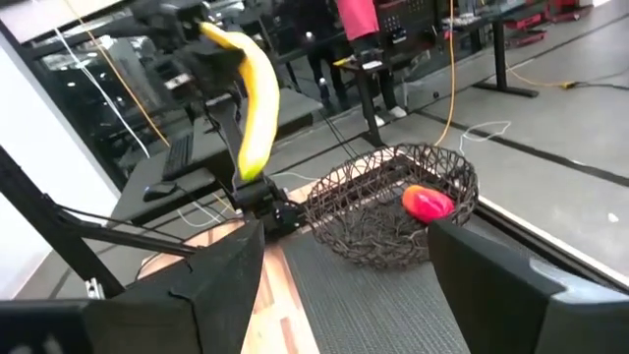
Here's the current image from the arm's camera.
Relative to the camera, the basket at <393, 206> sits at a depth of sixty-nine centimetres.
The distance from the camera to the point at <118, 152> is three hundred thirty-seven centimetres.
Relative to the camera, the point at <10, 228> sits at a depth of two hundred seventy centimetres.
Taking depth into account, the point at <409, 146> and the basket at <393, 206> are fifteen centimetres apart.
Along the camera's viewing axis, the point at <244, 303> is nine centimetres out.
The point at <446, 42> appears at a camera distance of two hundred thirty-six centimetres.
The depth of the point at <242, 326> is eight centimetres.
